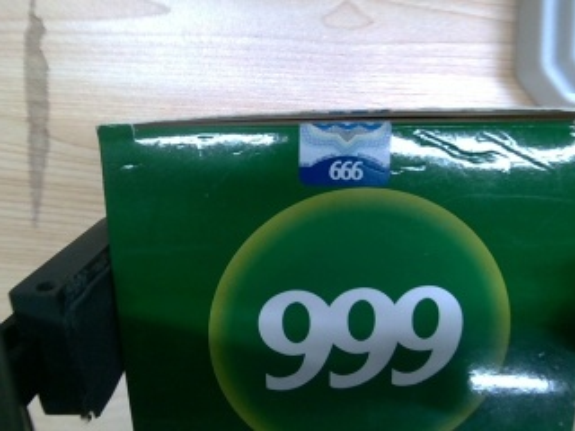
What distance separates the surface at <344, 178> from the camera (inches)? Approximately 2.5 inches.
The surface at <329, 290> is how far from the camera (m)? Approximately 0.069 metres.
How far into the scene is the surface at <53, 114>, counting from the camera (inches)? Approximately 6.5 inches.
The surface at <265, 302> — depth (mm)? Approximately 69 millimetres.
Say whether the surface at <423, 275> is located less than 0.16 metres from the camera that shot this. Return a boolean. True
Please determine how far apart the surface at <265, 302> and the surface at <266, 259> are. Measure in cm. Approximately 0.8 centimetres.
